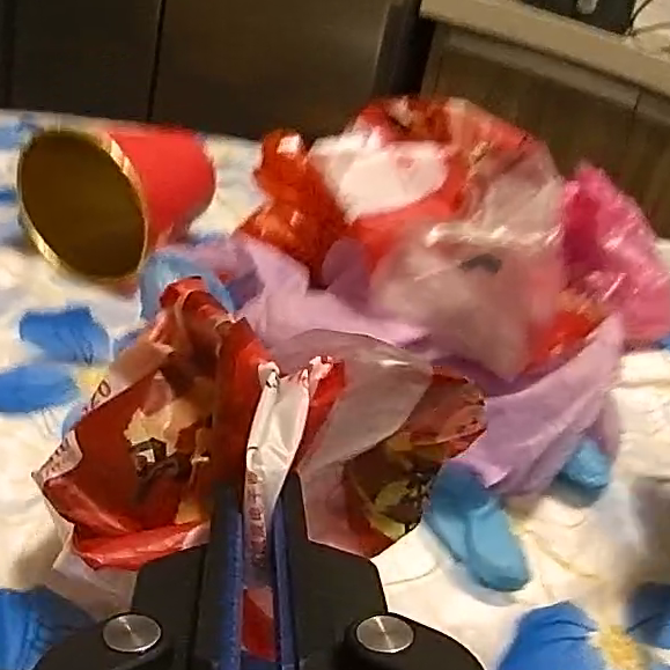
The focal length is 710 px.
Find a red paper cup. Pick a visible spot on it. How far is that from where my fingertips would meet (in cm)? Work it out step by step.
Where the fingertips would meet: at (257, 509), depth ≈ 13.1 cm
Red paper cup: at (102, 196), depth ≈ 31.4 cm
Forward = object depth - fingertip depth = 31.4 - 13.1 = 18.3 cm
Right of the fingertips ≈ -7.1 cm
Down from the fingertips ≈ -9.4 cm
Total distance = √(forward² + right² + down²) = √(18.3² + (-7.1)² + (-9.4)²) = 21.8 cm
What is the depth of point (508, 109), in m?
0.945
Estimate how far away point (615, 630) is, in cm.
18.9
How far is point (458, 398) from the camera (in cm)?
13.0
